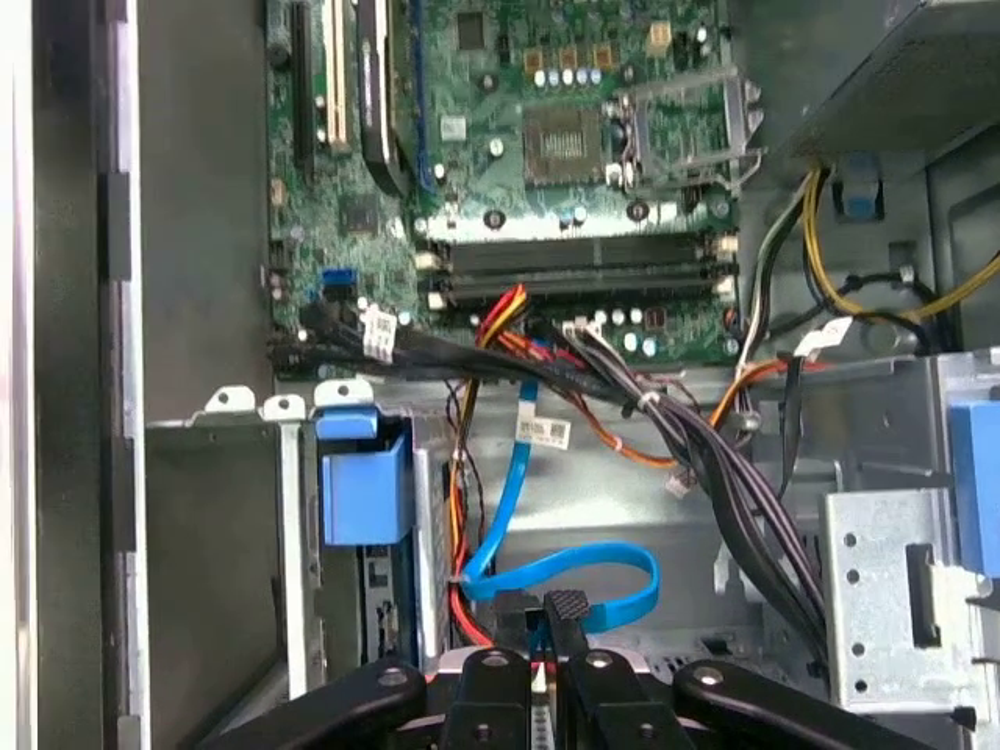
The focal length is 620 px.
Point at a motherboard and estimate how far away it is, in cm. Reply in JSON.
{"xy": [466, 149], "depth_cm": 32.8}
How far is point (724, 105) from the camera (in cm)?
31.9
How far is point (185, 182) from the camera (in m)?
0.24
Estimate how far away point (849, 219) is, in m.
0.33
